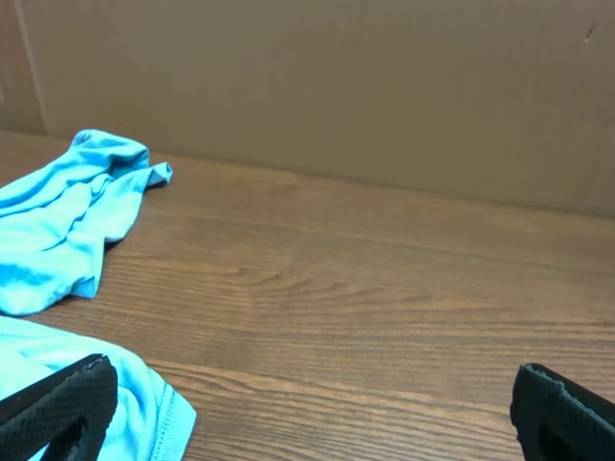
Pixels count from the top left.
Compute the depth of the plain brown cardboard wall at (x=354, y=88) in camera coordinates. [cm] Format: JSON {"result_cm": 54.2}
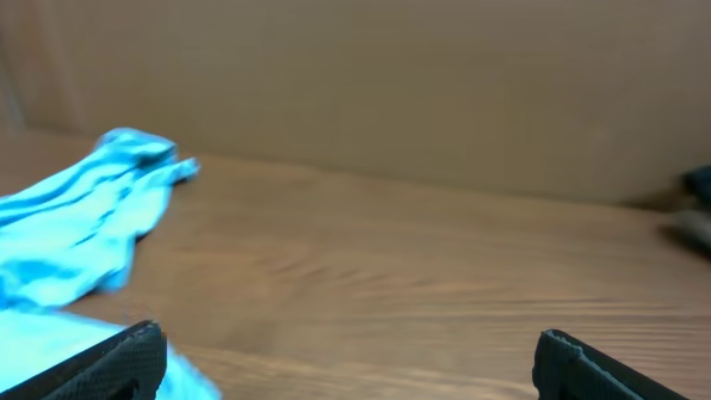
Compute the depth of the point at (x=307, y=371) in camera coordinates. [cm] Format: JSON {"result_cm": 28.5}
